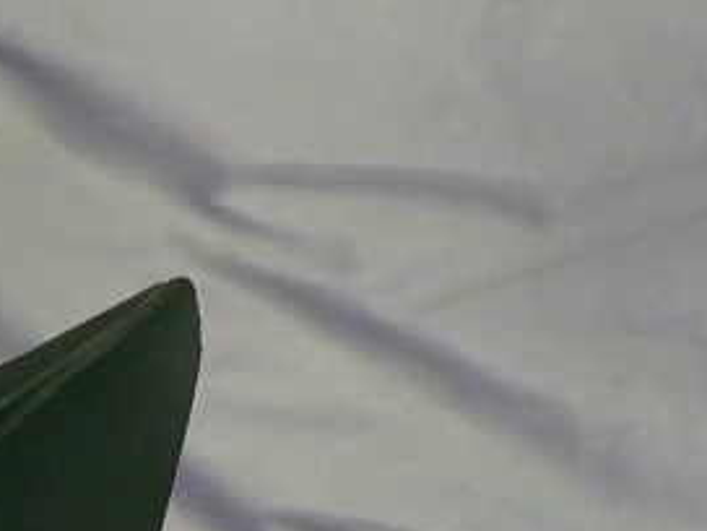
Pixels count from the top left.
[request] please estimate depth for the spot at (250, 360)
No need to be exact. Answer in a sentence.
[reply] The distance between the lens and the spot at (250, 360) is 370 mm.
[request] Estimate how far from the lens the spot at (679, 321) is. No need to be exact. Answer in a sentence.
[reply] Seen from the camera, the spot at (679, 321) lies at a depth of 288 mm.
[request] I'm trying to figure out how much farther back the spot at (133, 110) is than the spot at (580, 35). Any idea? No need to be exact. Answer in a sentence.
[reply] From the viewpoint, the spot at (133, 110) is farther than the spot at (580, 35) by approximately 86 mm.
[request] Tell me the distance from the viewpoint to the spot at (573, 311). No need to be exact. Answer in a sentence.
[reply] The distance from the camera to the spot at (573, 311) is 303 mm.
